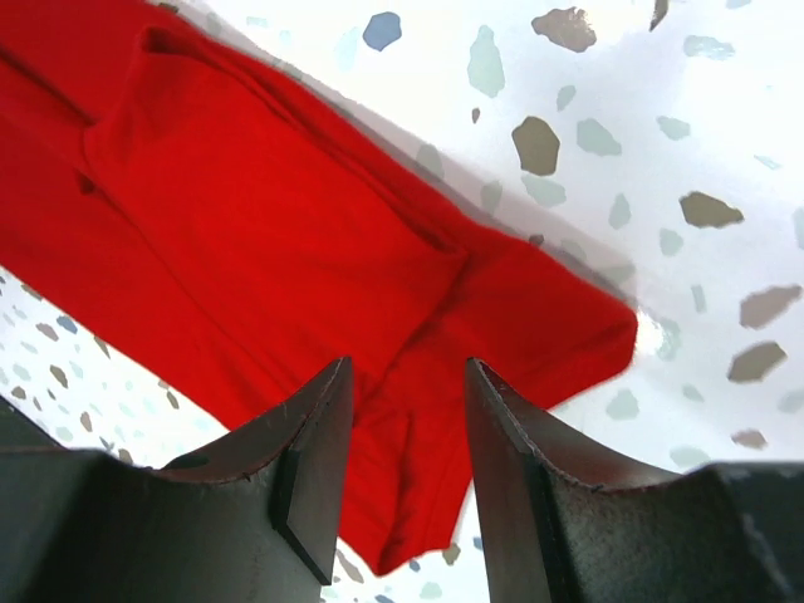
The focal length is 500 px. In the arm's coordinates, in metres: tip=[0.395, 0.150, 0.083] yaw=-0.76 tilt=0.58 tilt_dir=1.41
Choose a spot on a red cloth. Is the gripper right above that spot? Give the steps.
Red cloth: at (194, 206)
Going straight down, the gripper lands at: (451, 311)
Gap right in the picture ≈ -0.127 m
Gap up in the picture ≈ 0.029 m
Picture right, in the arm's axes = (cos(yaw), sin(yaw)) = (cos(-0.76), sin(-0.76)) = (0.725, -0.689)
Picture up, in the arm's axes = (-sin(yaw), cos(yaw)) = (0.689, 0.725)
Move = gap right · picture right + gap up · picture up = -0.127 · (0.725, -0.689) + 0.029 · (0.689, 0.725) = (-0.072, 0.109) m
Target = tip + move = (0.395, 0.150) + (-0.072, 0.109) = (0.323, 0.259) m
Distance to move = √((-0.072)² + 0.109²) = 0.131 m
Lined up (within 0.02 m)? 0.131 ≥ 0.02, so no
